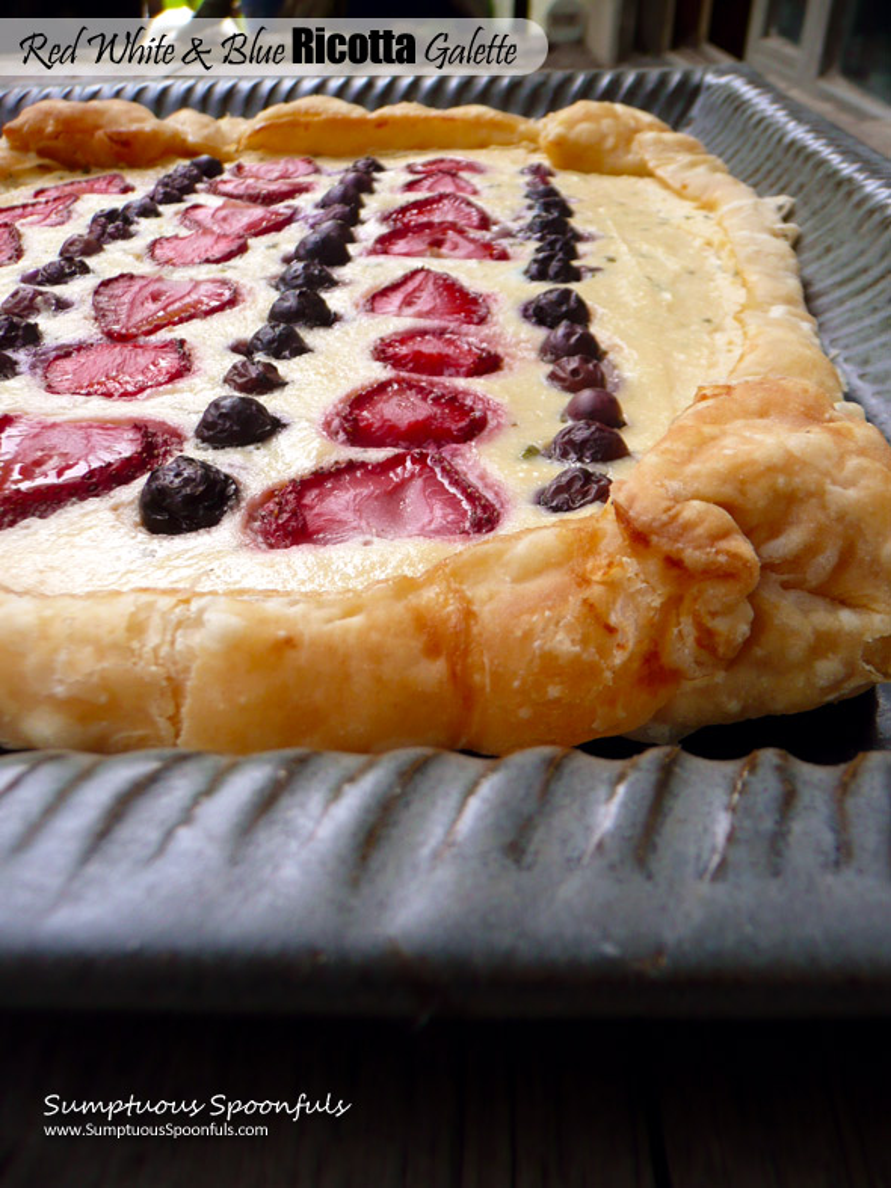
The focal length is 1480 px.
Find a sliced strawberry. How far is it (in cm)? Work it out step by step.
Position in the image: (375, 504)
Endpoints: (251, 513), (484, 495)
Apparent size = sqrt((484 - 251)^2 + (513 - 495)^2) = 234 px
Actual size: about 3.1 cm
Distance from the camera = focal length * actual size / apparent size = 1480 * 3.1 / 234 = 19.6 cm
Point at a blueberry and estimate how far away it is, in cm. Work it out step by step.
Position in the image: (186, 497)
Endpoints: (139, 510), (236, 483)
Apparent size = sqrt((236 - 139)^2 + (510 - 483)^2) = 101 px
Actual size: about 1.3 cm
Distance from the camera = focal length * actual size / apparent size = 1480 * 1.3 / 101 = 19.0 cm
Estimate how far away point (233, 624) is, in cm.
16.9
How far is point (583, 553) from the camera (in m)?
0.175
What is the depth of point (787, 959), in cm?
13.1
